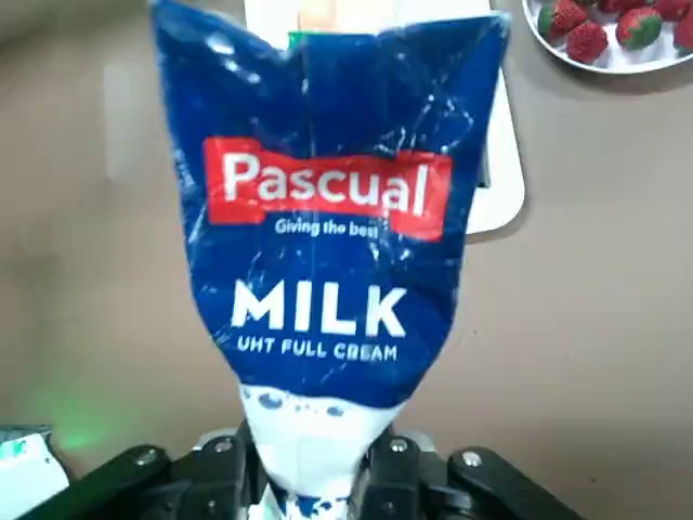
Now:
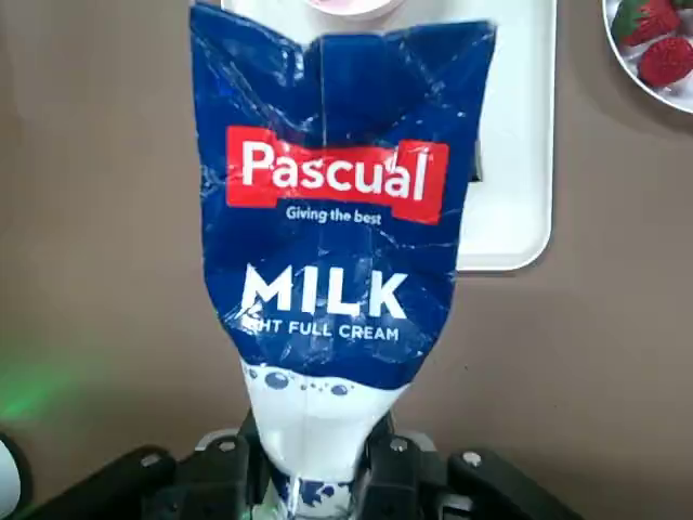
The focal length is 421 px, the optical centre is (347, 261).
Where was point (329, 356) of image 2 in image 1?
moved
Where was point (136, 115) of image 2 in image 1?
hidden
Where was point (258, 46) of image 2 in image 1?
moved
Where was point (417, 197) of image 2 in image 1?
moved
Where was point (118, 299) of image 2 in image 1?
[168, 316]
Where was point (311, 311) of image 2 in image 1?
moved
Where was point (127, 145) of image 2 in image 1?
hidden
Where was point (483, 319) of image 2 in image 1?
[483, 283]
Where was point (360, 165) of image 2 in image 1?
moved
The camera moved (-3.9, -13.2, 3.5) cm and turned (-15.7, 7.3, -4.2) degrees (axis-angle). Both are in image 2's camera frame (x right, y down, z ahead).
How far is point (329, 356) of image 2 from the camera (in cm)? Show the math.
Same point in image 1: it moved, so can't triangulate
Depth ≈ 9.4 cm
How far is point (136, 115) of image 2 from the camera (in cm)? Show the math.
Same point in image 1: hidden, so can't triangulate
Depth ≈ 40.8 cm
